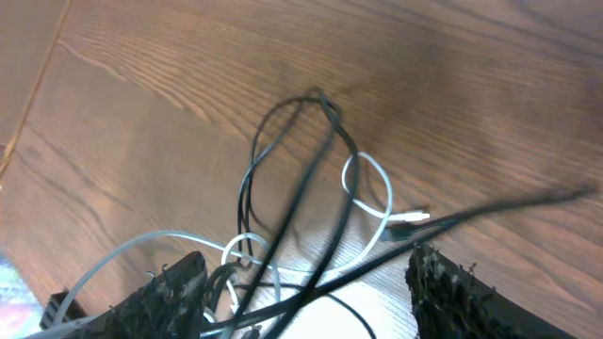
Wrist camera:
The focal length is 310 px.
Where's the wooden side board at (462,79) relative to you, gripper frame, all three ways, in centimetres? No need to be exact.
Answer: right: 16 / up: 3 / forward: 24
